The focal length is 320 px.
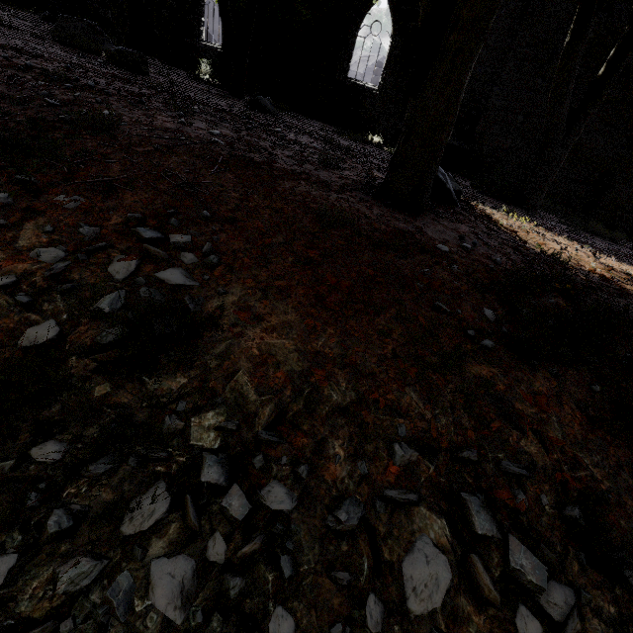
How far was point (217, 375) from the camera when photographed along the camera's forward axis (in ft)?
5.13

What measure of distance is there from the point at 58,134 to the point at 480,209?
5.47m

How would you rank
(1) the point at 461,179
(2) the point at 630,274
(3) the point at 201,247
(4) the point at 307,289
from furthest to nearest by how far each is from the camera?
(1) the point at 461,179
(2) the point at 630,274
(3) the point at 201,247
(4) the point at 307,289

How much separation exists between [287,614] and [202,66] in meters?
19.2

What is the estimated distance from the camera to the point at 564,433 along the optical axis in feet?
5.73

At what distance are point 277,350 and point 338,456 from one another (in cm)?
62

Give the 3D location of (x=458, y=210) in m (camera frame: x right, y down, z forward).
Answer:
(2.09, -1.57, 4.66)

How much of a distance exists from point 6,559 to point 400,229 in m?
3.08

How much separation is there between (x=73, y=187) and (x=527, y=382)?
3408 mm

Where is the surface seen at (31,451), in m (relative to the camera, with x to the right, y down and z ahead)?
(-1.08, 0.51, 1.19)

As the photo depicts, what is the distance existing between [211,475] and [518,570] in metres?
1.25

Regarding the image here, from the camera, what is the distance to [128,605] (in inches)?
38.9

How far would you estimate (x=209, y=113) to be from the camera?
16.6 feet

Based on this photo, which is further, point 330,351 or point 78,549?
point 330,351

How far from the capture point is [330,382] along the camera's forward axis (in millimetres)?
1657

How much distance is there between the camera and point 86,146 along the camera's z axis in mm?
2791

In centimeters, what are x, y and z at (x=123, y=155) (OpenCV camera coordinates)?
(-172, -143, 281)

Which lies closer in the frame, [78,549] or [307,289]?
[78,549]

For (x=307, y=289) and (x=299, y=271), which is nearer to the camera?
(x=307, y=289)

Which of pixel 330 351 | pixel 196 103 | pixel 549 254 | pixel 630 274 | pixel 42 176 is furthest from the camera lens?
pixel 196 103

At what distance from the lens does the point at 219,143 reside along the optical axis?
12.0ft

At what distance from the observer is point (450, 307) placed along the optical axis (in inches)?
90.4

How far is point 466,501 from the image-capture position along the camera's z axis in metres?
1.34
